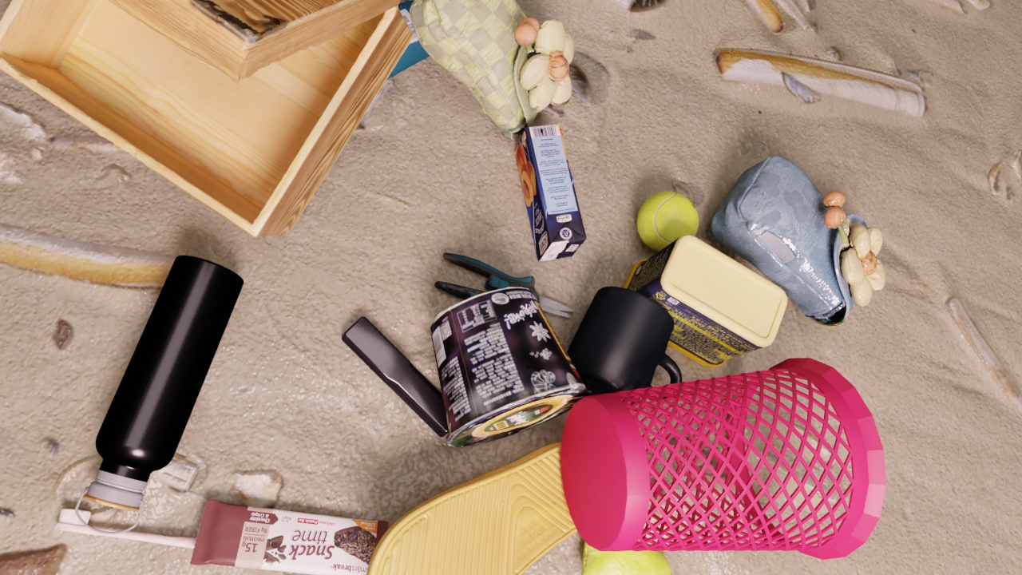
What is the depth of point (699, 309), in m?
0.713
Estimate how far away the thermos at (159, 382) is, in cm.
61.9
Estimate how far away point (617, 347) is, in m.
0.684
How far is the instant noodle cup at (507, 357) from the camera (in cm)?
67.1
